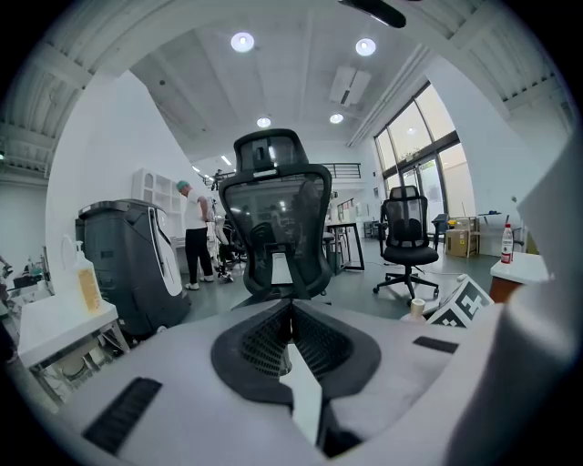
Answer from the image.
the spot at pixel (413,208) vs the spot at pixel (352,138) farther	spot at pixel (352,138)
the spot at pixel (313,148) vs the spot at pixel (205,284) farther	spot at pixel (313,148)
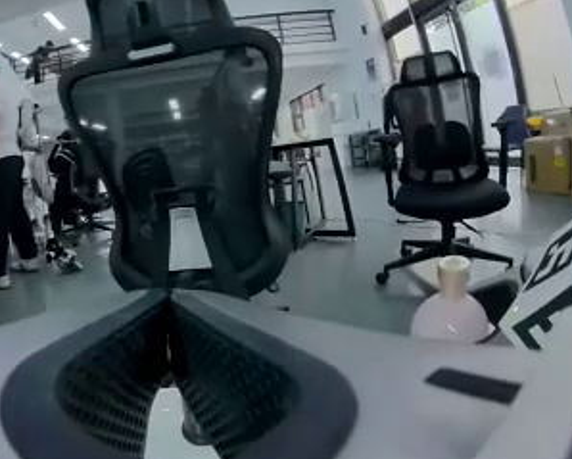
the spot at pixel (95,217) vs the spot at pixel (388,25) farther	spot at pixel (388,25)
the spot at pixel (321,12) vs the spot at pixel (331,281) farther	spot at pixel (321,12)
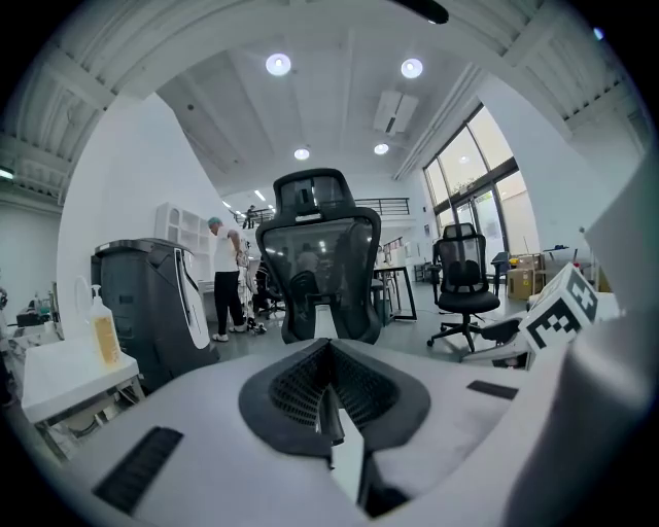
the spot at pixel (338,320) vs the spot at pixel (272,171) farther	spot at pixel (272,171)
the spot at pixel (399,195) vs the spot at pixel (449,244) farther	spot at pixel (399,195)
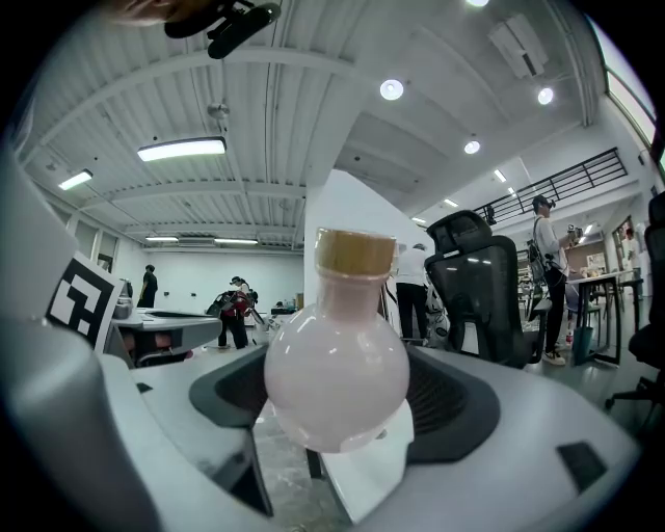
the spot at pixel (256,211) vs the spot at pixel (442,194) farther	spot at pixel (442,194)
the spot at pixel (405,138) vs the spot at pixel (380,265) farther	spot at pixel (405,138)
